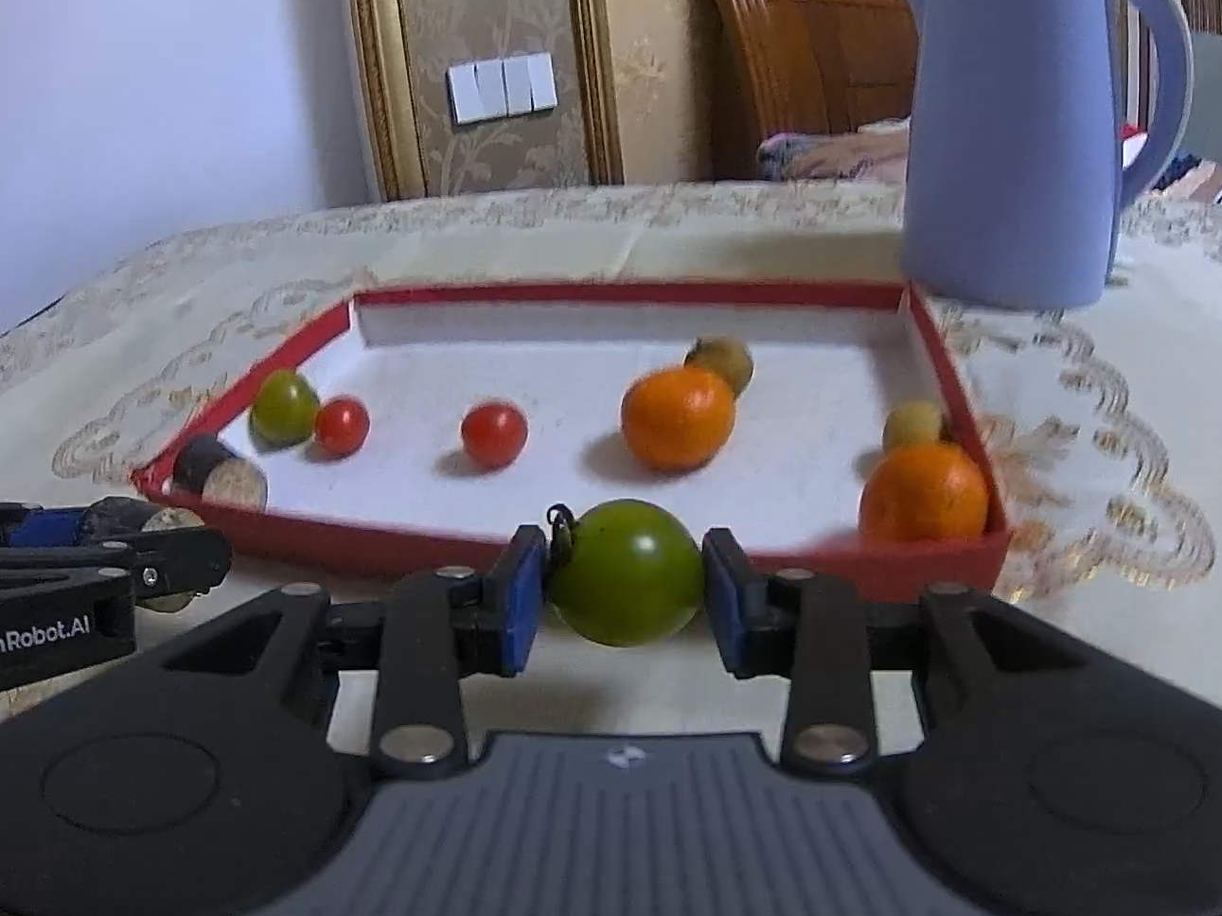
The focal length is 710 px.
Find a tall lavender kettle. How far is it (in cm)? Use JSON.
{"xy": [1019, 186], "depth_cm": 36.3}
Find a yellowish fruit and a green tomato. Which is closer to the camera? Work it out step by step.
Yellowish fruit: at (914, 421), depth ≈ 25.2 cm
Green tomato: at (630, 583), depth ≈ 12.6 cm
Compare the depths: 12.6 < 25.2
Answer: green tomato
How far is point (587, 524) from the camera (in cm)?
13.6
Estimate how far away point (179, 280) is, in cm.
61.2
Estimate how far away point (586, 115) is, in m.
1.144
